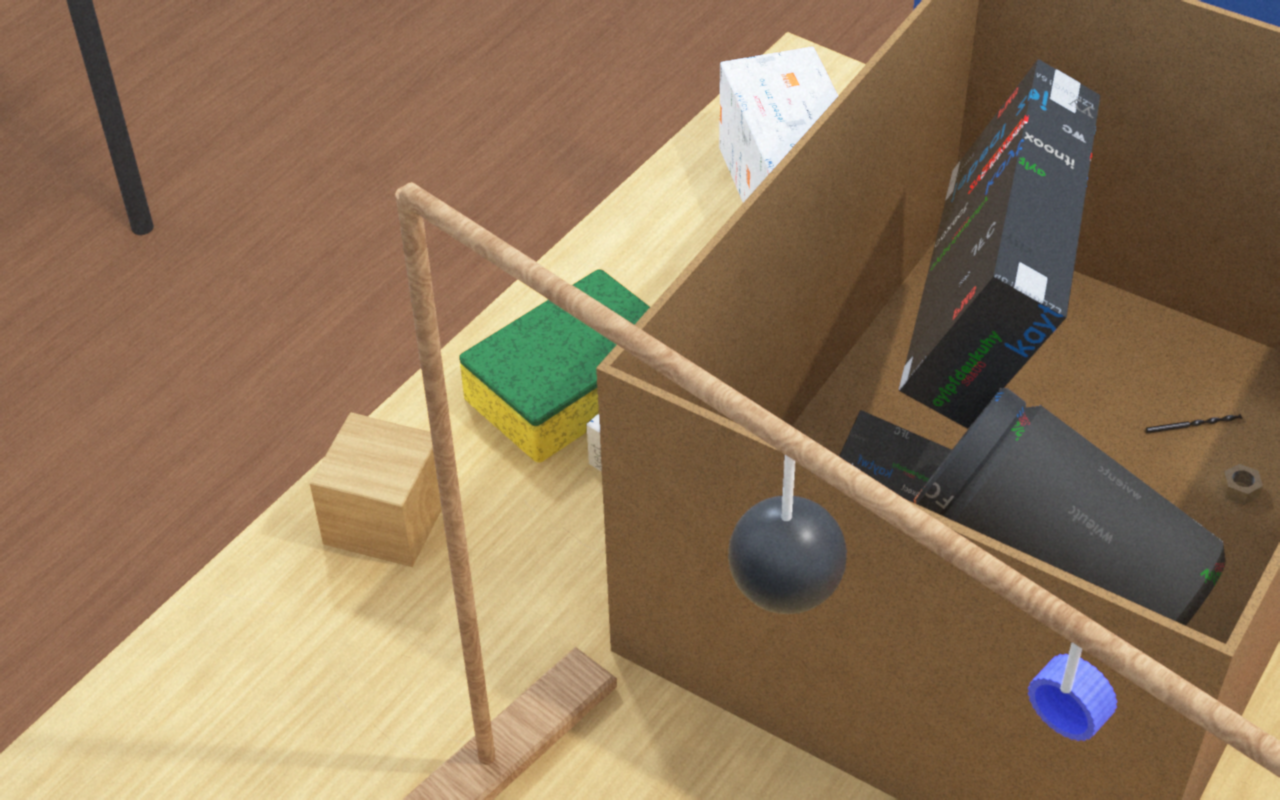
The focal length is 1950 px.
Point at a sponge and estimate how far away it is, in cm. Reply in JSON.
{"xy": [545, 370], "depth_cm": 112.9}
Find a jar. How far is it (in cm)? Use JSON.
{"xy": [1074, 509], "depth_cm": 88.8}
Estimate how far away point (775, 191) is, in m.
0.973
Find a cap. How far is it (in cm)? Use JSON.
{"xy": [1076, 704], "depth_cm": 61.2}
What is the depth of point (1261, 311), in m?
1.166
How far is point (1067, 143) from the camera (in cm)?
99.0
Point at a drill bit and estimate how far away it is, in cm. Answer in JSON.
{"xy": [1189, 424], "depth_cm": 113.5}
